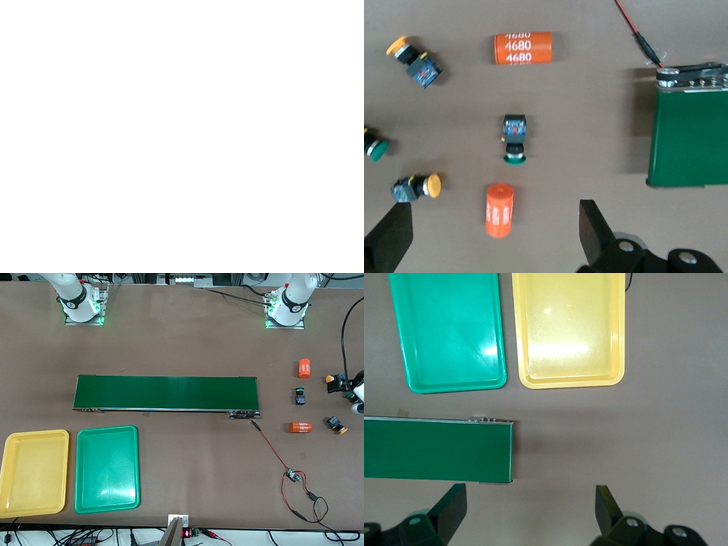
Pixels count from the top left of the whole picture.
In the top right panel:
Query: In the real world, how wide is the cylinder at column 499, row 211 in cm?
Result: 4.4 centimeters
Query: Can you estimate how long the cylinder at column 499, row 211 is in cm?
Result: 9.4 centimeters
